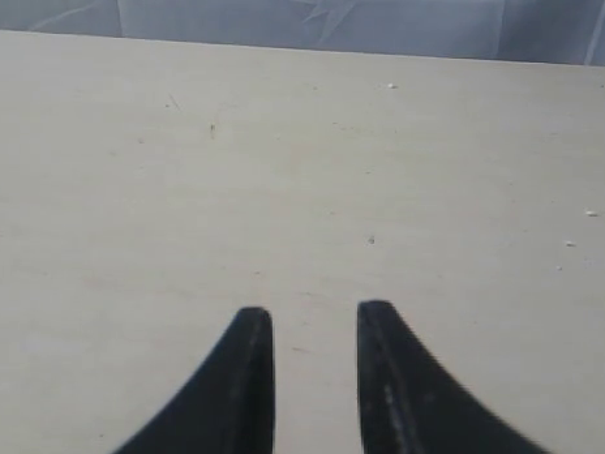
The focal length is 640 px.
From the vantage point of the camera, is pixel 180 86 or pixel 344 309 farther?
pixel 180 86

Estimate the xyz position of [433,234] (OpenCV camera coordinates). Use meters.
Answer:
(0.088, 0.005, 0.433)

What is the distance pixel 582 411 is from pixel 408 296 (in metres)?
0.107

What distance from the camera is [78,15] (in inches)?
32.64

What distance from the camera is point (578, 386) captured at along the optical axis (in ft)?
1.102

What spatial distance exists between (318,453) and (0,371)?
0.163 metres

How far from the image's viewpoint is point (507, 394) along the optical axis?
33.0 centimetres

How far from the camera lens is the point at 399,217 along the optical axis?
0.447 m

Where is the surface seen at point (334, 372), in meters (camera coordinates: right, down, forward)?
(0.016, 0.074, 0.336)

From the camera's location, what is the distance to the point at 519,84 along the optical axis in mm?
637

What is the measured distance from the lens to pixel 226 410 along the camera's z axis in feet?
0.272

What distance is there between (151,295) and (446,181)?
237mm

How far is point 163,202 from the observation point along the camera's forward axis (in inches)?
17.63

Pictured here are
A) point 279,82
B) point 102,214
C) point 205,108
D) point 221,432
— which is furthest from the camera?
point 279,82

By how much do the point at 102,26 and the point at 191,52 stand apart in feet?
0.791

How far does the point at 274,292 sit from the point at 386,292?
67 mm

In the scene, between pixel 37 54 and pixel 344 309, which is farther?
pixel 37 54

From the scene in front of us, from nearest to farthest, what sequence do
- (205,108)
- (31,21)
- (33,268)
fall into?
1. (33,268)
2. (205,108)
3. (31,21)

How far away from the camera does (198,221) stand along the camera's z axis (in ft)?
1.422

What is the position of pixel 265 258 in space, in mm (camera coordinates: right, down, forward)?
(-23, 20, 404)

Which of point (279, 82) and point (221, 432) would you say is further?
point (279, 82)

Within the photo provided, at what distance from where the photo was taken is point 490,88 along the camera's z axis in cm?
62.8

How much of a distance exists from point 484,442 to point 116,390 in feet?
0.915
